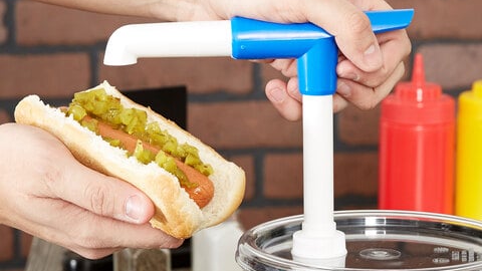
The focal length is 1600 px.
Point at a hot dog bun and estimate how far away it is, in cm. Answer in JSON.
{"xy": [144, 174], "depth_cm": 106.0}
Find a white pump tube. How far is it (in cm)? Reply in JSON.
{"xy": [318, 188], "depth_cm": 100.6}
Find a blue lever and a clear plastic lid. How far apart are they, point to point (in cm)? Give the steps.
Blue lever: pixel (305, 45), depth: about 99.5 cm
Clear plastic lid: pixel (388, 255), depth: about 100.1 cm
Gap in the image plane: about 14.0 cm
Depth gap = 100.1 - 99.5 = 0.6 cm
Total distance = sqrt(gap in the image plane^2 + depth gap^2) = sqrt(14.0^2 + 0.6^2) = 14.0 cm
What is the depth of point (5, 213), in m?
1.11
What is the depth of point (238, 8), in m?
1.21
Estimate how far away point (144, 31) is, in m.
1.00
